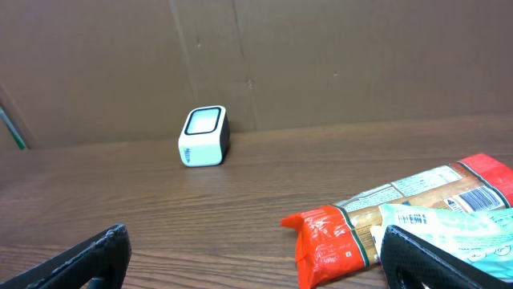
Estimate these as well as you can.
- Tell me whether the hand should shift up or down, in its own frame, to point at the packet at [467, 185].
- Down.
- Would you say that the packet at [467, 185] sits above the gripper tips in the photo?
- Yes.
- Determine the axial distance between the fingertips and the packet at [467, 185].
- 18.8 cm.
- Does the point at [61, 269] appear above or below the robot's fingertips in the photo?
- Below.
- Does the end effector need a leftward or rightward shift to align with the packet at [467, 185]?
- Right.
